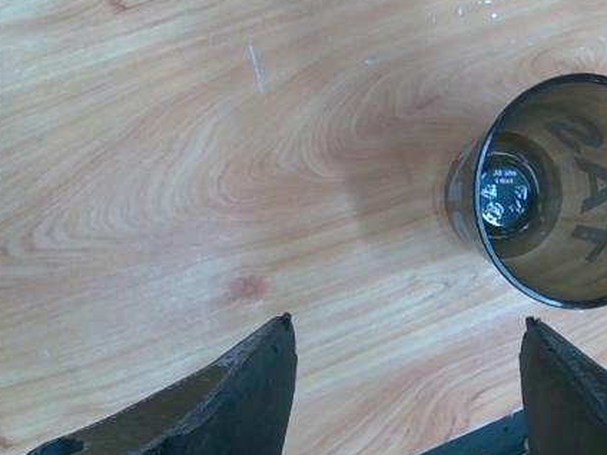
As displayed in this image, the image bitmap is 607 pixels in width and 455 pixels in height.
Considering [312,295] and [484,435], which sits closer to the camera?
[312,295]

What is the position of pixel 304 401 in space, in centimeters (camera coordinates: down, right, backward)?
(8.8, 0.1, -31.4)

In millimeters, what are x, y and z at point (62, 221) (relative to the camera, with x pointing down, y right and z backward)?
(-2, -108, -306)

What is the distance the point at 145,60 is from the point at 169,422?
0.246 metres

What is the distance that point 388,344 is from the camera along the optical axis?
314 mm

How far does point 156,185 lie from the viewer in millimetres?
307

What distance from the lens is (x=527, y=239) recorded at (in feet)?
1.017

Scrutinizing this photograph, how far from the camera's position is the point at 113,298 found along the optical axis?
308mm

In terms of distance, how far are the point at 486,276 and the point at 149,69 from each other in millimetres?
192

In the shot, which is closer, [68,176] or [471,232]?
[471,232]

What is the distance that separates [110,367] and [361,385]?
120mm

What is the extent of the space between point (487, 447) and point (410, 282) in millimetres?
113

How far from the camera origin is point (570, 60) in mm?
312

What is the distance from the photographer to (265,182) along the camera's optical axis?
0.309 meters

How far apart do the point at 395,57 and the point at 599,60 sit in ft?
0.364

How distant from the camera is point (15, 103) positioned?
303 millimetres

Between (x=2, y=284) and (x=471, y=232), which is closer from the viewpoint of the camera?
(x=471, y=232)

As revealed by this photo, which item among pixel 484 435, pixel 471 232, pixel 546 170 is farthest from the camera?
pixel 484 435

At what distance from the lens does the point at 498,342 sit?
1.039 ft

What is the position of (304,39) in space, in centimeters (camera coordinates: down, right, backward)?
(-9.0, 0.2, -30.7)

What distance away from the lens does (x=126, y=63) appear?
0.997ft

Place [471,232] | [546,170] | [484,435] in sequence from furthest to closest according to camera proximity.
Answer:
1. [484,435]
2. [546,170]
3. [471,232]

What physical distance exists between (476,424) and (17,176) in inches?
9.95
